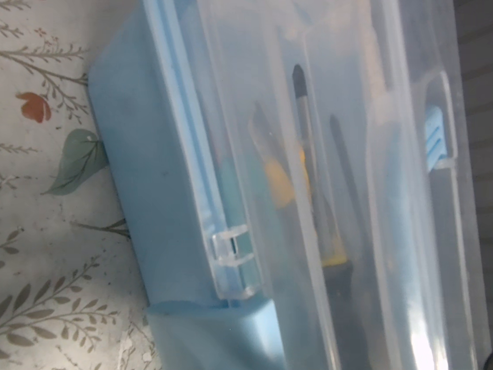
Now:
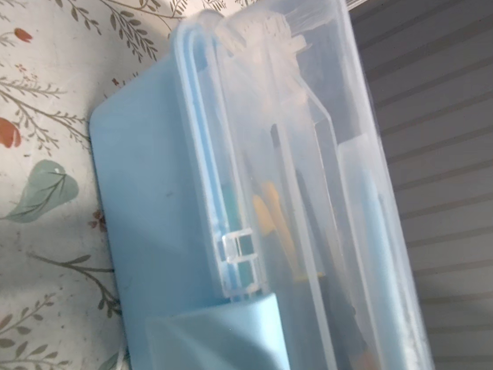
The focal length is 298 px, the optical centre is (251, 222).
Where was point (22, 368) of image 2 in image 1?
[78, 319]
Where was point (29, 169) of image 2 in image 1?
[63, 141]
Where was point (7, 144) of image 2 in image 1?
[39, 119]
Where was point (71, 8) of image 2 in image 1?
out of view
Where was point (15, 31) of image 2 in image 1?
out of view
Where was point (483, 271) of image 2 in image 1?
out of view
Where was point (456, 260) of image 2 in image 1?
out of view
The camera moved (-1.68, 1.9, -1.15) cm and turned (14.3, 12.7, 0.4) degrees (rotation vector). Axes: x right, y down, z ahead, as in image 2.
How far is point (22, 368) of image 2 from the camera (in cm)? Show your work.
In image 1: (78, 319)
Lens distortion: small, but non-square pixels can throw off triangulation
Depth ≈ 10.8 cm
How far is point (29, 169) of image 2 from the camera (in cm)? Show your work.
In image 1: (63, 141)
Lens distortion: small
Without the rotation = (63, 141) rotated by (-14.3, -12.7, -0.4) degrees = (-36, 212)
Shift in x = -36 - 29 = -65 px
Pixels from centre = -36 - 251 = -287 px
Depth = (focal length · move right - pixels from centre · move ahead) / shift = (298 · (-1.68) - (-287) · (-1.15)) / (-65) = (-500.64 - 330.05) / (-65) = -830.69 / (-65) = 12.8 cm
